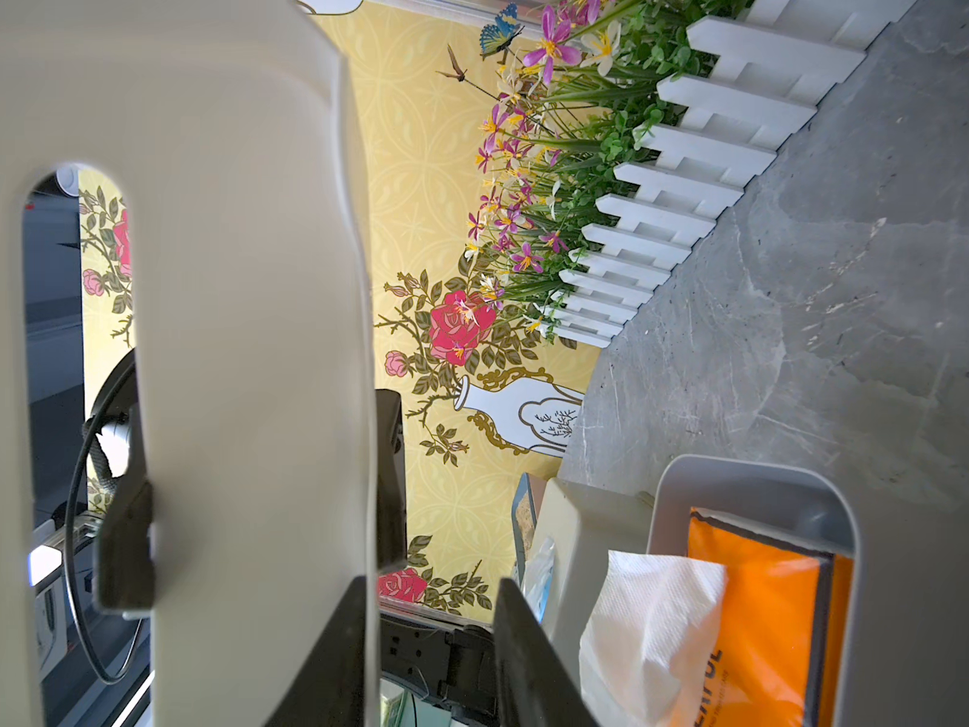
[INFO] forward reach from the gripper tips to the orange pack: 0.030 m
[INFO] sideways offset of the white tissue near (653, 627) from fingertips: right 0.107 m
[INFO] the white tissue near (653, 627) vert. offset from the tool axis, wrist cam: down 0.103 m
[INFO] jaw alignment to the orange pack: right 0.133 m, down 0.078 m
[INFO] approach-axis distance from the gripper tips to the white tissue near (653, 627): 0.060 m
